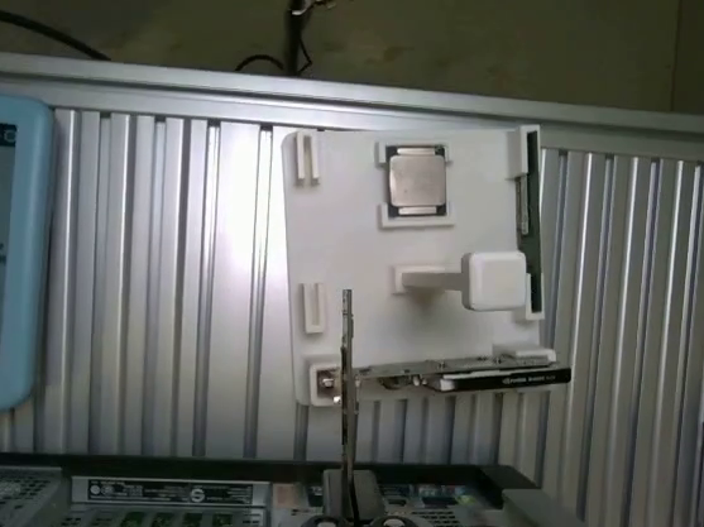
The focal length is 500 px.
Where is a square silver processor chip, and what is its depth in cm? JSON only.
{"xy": [418, 192], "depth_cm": 37.0}
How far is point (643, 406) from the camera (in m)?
0.41
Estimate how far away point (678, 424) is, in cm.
41.5
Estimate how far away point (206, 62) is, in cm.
121.2
